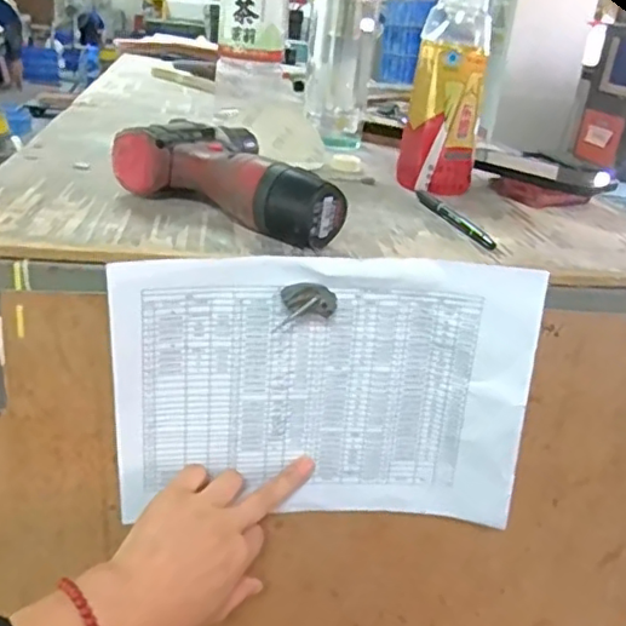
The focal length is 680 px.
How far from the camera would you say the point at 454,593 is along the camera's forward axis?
60.4 centimetres

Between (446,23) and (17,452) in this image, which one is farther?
(446,23)

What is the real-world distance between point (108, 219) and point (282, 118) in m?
0.318

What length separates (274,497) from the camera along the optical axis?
49.4 cm

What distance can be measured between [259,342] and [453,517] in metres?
0.221

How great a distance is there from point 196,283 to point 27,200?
0.507 feet

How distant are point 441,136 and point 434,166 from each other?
2.9 centimetres

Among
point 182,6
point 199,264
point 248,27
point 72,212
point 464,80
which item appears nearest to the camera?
point 199,264

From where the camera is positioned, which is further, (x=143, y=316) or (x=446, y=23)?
(x=446, y=23)

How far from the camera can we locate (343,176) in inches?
27.29

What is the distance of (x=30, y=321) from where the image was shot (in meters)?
0.436

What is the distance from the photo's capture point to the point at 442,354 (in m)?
0.493

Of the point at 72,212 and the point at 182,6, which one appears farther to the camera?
the point at 182,6

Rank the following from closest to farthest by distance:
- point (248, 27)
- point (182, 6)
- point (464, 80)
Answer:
point (464, 80), point (248, 27), point (182, 6)

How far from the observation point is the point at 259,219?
47.1 centimetres

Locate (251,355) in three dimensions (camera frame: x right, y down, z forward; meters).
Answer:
(-0.043, 0.030, 0.478)

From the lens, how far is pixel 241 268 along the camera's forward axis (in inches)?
17.76

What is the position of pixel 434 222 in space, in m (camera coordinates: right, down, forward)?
(0.104, -0.078, 0.582)

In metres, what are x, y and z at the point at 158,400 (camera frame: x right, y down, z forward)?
(-0.108, 0.061, 0.477)

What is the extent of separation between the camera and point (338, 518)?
551mm

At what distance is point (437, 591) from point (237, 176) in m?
0.398

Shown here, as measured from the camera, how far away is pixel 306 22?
0.785m

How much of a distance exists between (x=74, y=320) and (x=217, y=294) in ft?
0.306
